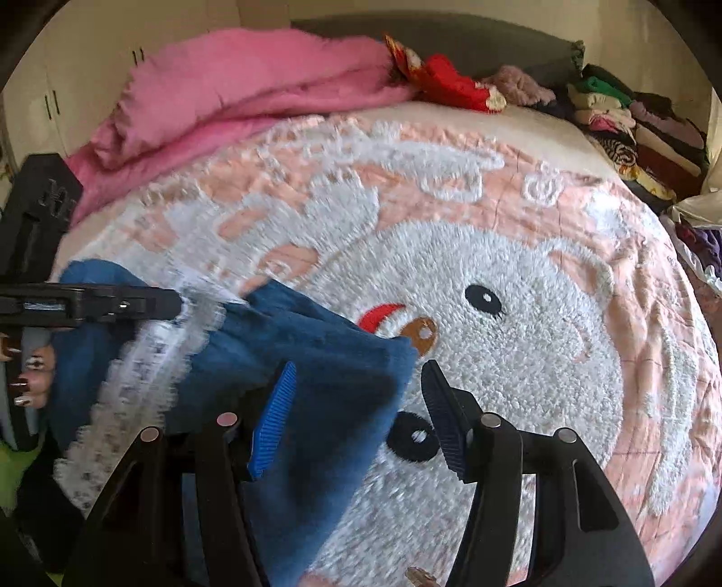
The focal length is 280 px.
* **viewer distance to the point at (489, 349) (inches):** 6.4
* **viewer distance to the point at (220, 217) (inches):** 10.9
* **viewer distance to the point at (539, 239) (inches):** 9.3
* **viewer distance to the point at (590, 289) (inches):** 7.5
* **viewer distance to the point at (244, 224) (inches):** 10.3
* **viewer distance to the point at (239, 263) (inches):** 8.8
